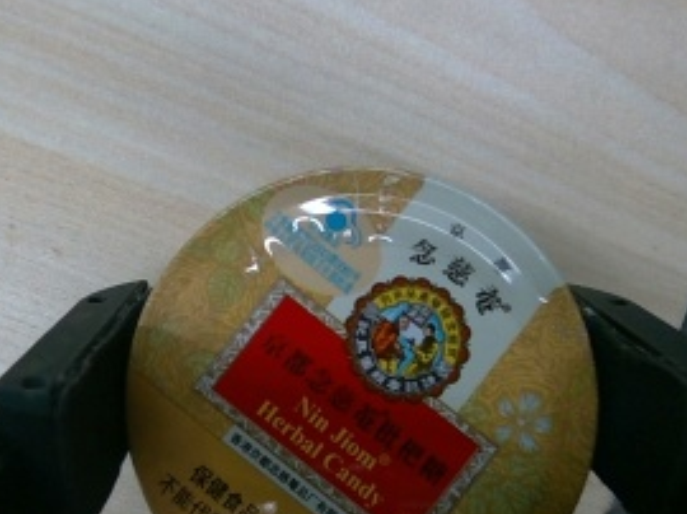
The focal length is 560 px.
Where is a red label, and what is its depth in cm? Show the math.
Pixel: (385, 449)
Endpoints: (249, 340), (442, 494)
Span in pixels = sqrt((442 - 249)^2 + (494 - 340)^2) = 247 px
Real span: about 3.2 cm
Depth = focal length * real span / span in pixels = 560 * 3.2 / 247 = 7.3 cm
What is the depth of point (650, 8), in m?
0.105
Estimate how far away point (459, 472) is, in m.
0.071
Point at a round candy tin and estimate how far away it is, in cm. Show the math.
Pixel: (362, 380)
Endpoints: (131, 379), (594, 379)
Span in pixels = 594 - 131 = 463 px
Real span: about 6.0 cm
Depth = focal length * real span / span in pixels = 560 * 6.0 / 463 = 7.3 cm
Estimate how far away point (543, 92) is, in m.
0.105
